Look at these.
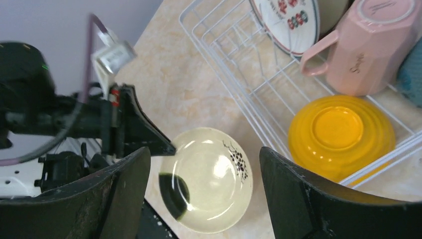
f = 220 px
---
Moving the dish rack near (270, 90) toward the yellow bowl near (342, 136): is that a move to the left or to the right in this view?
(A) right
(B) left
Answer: (A) right
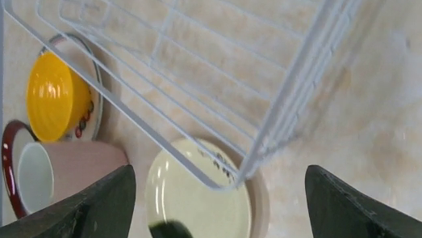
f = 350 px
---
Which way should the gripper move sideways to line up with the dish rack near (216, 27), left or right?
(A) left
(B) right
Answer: (A) left
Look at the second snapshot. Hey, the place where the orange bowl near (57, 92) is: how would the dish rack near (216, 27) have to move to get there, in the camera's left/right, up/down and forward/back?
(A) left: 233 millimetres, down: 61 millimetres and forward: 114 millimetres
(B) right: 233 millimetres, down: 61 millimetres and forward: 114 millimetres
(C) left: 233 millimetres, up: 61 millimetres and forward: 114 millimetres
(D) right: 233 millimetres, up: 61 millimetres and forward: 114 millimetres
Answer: (A) left: 233 millimetres, down: 61 millimetres and forward: 114 millimetres
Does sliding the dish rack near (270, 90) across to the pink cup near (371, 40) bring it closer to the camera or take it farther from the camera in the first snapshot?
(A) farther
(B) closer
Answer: (B) closer
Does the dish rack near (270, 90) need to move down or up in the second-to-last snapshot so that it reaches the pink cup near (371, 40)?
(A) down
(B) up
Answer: (B) up
